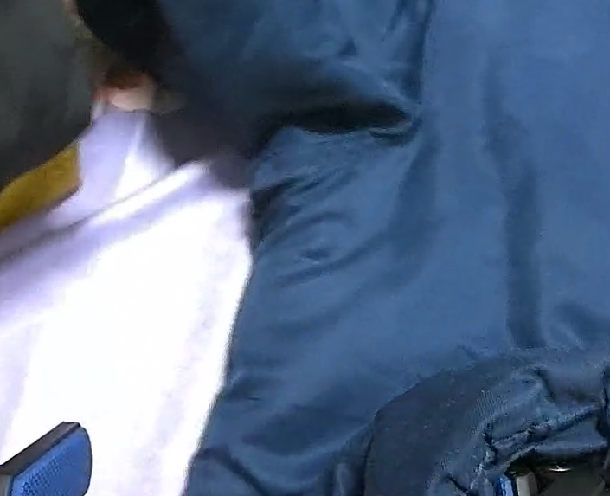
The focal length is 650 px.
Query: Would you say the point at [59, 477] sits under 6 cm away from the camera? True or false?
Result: false
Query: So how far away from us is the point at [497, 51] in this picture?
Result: The camera is 33.5 cm from the point at [497, 51].
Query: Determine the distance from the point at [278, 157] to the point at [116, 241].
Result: Around 8.5 cm.
